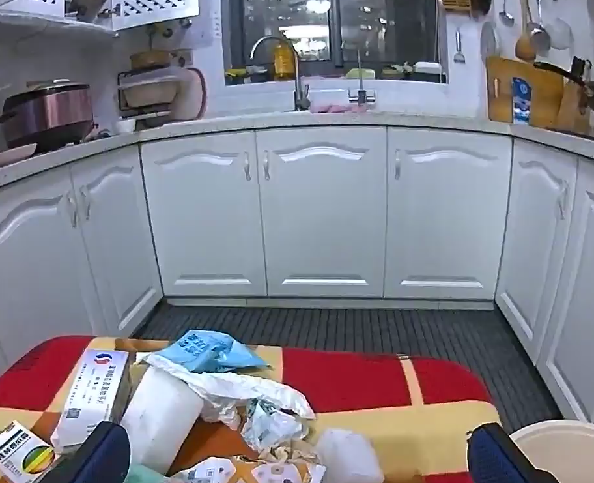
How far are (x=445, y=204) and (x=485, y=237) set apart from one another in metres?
0.207

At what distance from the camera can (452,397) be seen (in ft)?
1.145

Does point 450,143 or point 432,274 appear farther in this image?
point 432,274

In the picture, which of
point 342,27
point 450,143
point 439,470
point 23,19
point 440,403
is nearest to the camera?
point 439,470

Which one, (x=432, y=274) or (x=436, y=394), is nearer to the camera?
(x=436, y=394)

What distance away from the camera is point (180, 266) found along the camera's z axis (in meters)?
1.597

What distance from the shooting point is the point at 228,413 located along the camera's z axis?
1.037ft

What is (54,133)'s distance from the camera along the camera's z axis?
1085 millimetres

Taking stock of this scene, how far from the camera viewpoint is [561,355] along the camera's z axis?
2.984ft

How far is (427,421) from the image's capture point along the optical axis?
31.9 cm

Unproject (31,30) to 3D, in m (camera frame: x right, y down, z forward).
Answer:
(-0.896, -0.786, 1.037)

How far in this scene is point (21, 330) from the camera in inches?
31.15

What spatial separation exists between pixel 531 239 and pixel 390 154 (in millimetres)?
556

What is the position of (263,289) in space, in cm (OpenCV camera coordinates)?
(-13.3, 18.8, 158.4)

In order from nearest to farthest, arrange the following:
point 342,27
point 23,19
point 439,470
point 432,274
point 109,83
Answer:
point 439,470, point 23,19, point 432,274, point 109,83, point 342,27

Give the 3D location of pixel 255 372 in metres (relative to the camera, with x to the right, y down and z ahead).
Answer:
(-0.044, 0.136, 0.404)

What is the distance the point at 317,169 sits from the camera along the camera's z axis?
140.7 centimetres

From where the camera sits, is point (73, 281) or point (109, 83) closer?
point (73, 281)

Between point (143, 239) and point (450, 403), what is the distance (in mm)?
1376

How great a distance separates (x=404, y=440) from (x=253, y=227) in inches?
49.25

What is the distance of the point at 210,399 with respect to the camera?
11.14 inches

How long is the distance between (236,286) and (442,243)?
2.693 feet

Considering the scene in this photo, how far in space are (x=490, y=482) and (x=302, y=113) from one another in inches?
53.40
